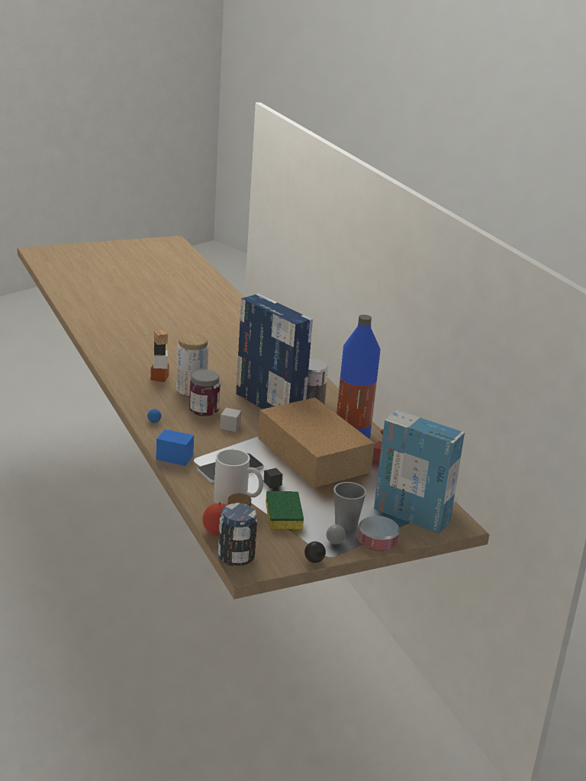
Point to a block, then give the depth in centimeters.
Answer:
(230, 419), 263.5 centimeters

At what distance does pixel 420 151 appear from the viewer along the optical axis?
17.672 feet

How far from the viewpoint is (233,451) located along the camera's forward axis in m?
2.357

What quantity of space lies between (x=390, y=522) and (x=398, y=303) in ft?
3.183

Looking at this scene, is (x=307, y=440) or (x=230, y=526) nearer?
(x=230, y=526)

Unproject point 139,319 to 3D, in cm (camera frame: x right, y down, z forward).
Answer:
(-45.1, -20.9, 321.8)

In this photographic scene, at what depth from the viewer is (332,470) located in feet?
8.034

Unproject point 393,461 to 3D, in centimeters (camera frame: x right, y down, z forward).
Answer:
(21.1, 15.0, 230.9)

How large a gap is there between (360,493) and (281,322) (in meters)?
0.523

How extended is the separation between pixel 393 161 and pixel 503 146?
0.654m

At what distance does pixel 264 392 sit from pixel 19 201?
10.351ft

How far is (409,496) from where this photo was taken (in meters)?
2.319

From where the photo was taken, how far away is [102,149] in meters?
5.729

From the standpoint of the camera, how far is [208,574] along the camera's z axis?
3.601 metres

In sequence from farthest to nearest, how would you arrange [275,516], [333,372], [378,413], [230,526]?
[333,372]
[378,413]
[275,516]
[230,526]

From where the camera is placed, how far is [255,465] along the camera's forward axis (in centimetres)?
249.4

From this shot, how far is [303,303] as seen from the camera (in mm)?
3673

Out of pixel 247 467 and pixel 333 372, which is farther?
pixel 333 372
